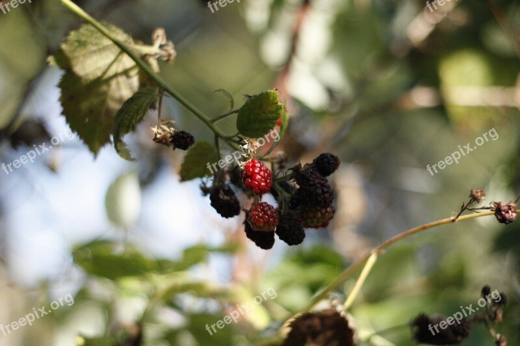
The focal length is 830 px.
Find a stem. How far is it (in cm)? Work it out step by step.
Pixel: (379, 249)
Edge pixels: (303, 309), (518, 210)
Apparent span = √((518 - 303)² + (309 - 210)²) = 237 px
Physical span ≈ 11.8 cm
Distance from the camera = focal length · physical span / apparent span = 830 · 11.8 / 237 = 41.3 cm
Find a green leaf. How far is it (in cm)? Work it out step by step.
Pixel: (95, 82)
Edge pixels: (92, 151), (96, 30)
Apparent span = √((96 - 92)² + (151 - 30)²) = 121 px
Physical span ≈ 5.6 cm
Distance from the camera = focal length · physical span / apparent span = 830 · 5.6 / 121 = 38.4 cm
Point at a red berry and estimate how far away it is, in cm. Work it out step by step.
Pixel: (257, 176)
Edge pixels: (247, 161), (266, 193)
Apparent span = √((266 - 247)² + (193 - 161)²) = 37 px
Physical span ≈ 1.5 cm
Distance from the camera = focal length · physical span / apparent span = 830 · 1.5 / 37 = 33.6 cm
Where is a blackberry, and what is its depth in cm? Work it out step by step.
Pixel: (313, 188)
Edge pixels: (297, 172), (329, 204)
Apparent span = √((329 - 297)² + (204 - 172)²) = 45 px
Physical span ≈ 1.9 cm
Distance from the camera = focal length · physical span / apparent span = 830 · 1.9 / 45 = 35.0 cm
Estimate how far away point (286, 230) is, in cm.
33.9
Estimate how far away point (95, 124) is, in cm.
38.5
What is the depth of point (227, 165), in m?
0.37
